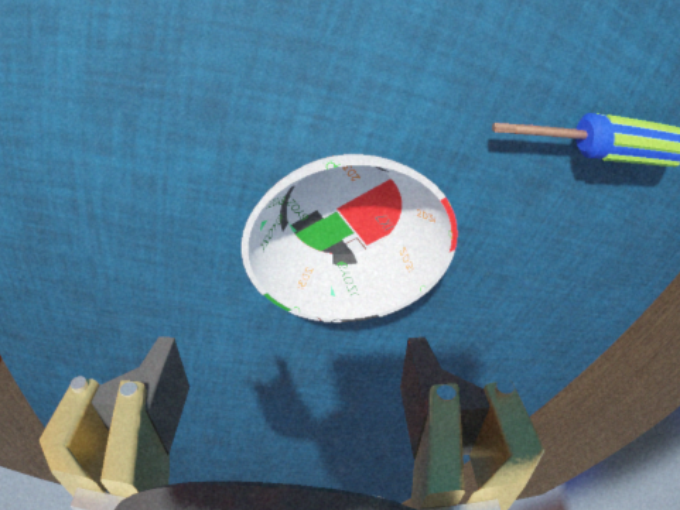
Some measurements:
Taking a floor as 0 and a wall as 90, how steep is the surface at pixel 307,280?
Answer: About 61°
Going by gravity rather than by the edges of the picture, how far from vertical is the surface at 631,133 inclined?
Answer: About 38°
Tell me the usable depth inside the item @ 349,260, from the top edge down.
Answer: About 2.9 centimeters
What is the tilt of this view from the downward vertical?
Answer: About 43°
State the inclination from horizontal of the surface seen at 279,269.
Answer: About 62°
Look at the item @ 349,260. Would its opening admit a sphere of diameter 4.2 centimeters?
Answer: Yep
